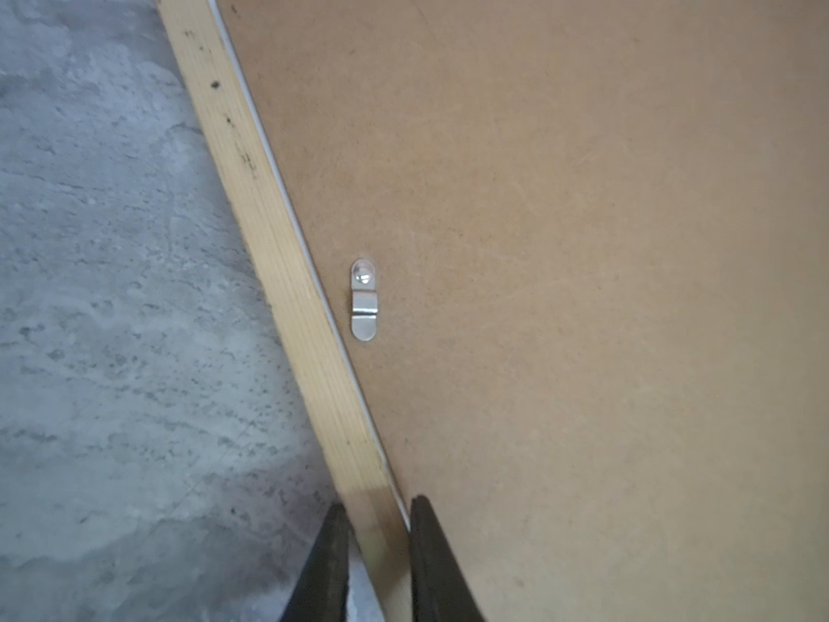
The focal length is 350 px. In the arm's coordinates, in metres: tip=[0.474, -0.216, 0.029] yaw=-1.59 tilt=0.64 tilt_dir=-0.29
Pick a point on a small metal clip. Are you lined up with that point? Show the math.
Small metal clip: pixel (362, 270)
Where the gripper would land if it went straight down: (374, 523)
Offset right in the image ~ -0.001 m
Offset up in the image ~ 0.069 m
Image right, in the arm's axes = (cos(yaw), sin(yaw)) = (cos(-1.59), sin(-1.59)) = (-0.019, -1.000)
Image up, in the arm's axes = (-sin(yaw), cos(yaw)) = (1.000, -0.019)
Move = offset right * image right + offset up * image up = -0.001 * (-0.019, -1.000) + 0.069 * (1.000, -0.019) = (0.069, 0.000) m
New position = tip + move = (0.474, -0.216) + (0.069, 0.000) = (0.543, -0.216) m
Distance to move = sqrt(0.069**2 + 0.000**2) = 0.069 m
Lined up (within 0.02 m)? 0.069 >= 0.02, so no
